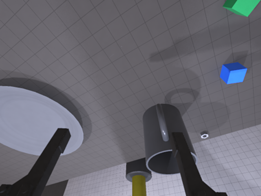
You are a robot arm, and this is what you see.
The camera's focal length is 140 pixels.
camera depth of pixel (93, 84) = 26.6 centimetres
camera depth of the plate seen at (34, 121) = 32.7 centimetres
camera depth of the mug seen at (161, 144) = 22.1 centimetres
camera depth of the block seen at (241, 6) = 16.8 centimetres
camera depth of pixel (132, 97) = 28.4 centimetres
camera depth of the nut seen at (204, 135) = 34.2 centimetres
